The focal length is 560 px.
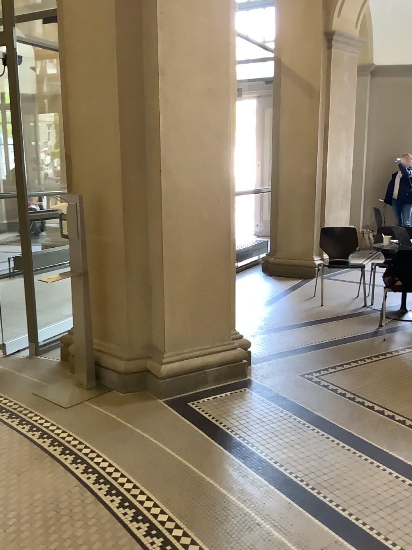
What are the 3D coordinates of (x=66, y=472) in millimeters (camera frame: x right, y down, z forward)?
(-706, 999, 2818)

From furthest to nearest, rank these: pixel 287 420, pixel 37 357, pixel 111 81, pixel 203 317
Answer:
pixel 37 357 → pixel 203 317 → pixel 111 81 → pixel 287 420

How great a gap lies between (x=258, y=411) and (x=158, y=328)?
86cm

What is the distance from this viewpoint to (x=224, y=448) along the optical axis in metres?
3.04

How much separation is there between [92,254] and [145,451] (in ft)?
4.97

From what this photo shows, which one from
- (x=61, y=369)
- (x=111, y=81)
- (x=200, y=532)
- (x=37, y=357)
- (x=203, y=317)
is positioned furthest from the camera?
(x=37, y=357)

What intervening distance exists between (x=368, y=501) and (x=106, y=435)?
147 cm

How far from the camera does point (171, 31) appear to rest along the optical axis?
3.45 m

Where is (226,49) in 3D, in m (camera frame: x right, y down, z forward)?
(0.13, -1.46, 3.63)

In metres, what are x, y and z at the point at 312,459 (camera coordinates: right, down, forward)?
(0.56, 0.97, 2.94)

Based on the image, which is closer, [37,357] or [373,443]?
[373,443]

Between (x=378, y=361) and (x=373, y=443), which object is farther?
(x=378, y=361)

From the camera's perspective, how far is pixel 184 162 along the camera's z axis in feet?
11.9

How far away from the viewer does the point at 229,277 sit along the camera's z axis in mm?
3980

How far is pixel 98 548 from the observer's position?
2.26 metres

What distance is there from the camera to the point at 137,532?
7.71 feet

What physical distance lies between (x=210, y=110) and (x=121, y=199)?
32.8 inches

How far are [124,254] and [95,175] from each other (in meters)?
0.57

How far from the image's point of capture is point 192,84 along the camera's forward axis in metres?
3.57

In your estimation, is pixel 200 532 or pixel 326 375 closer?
pixel 200 532

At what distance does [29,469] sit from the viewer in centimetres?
285

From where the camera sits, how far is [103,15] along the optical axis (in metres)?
3.57

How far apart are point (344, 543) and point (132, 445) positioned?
1.27 metres
